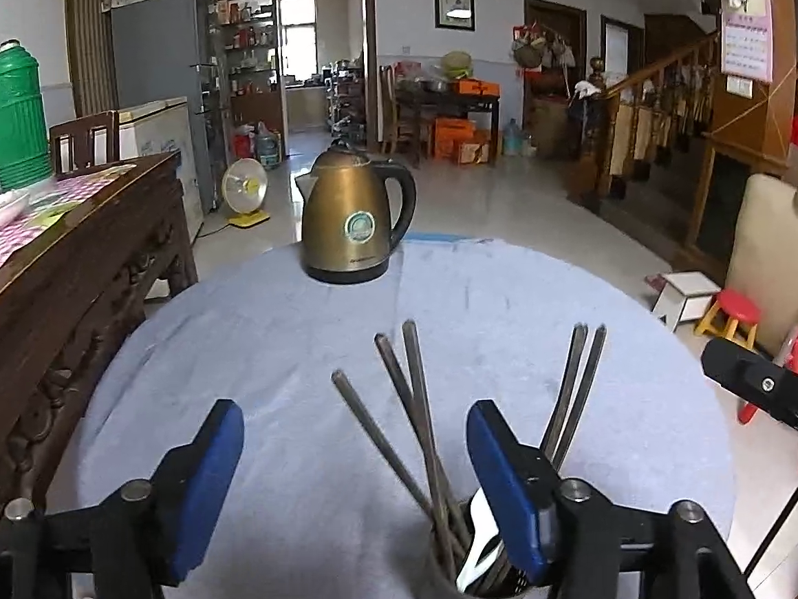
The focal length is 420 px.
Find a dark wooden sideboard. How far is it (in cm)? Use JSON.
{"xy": [14, 352], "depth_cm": 32.9}
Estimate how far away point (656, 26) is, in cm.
344.9
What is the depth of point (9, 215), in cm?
49.7
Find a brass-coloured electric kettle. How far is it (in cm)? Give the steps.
Pixel: (350, 237)
Endpoints: (325, 282), (367, 158)
Span in the image = √((367 - 325)² + (282 - 158)²) = 131 px
True span ≈ 21.9 cm
Distance from the camera = focal length × true span / span in the image = 420 × 21.9 / 131 = 70.2 cm
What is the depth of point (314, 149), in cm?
458.5
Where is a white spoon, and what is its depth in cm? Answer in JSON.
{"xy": [476, 570], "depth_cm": 23.2}
